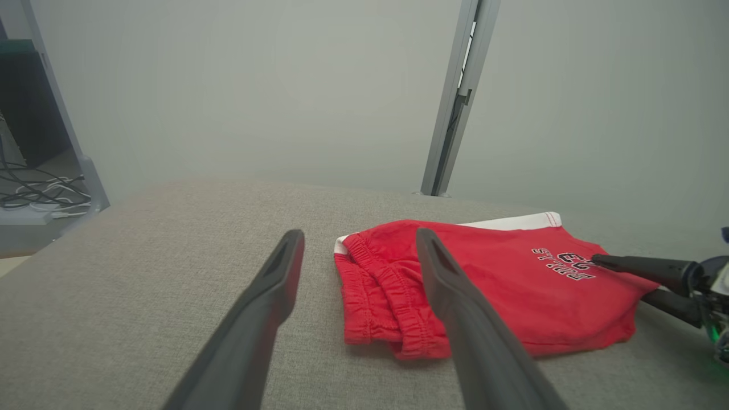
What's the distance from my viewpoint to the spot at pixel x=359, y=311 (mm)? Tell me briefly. Its depth is about 181 millimeters.
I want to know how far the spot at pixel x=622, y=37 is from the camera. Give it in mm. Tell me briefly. It's roughly 532 millimeters from the lens.
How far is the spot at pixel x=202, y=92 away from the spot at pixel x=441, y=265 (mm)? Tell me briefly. Close to 769 millimeters.
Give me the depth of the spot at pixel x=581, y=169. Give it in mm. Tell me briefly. That's 680 millimeters.
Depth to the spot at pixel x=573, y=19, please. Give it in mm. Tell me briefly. 527 millimeters, roughly.
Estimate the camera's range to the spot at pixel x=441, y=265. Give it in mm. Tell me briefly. I'd say 83 millimeters.
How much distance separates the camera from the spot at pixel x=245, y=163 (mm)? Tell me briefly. Estimated at 739 millimeters.
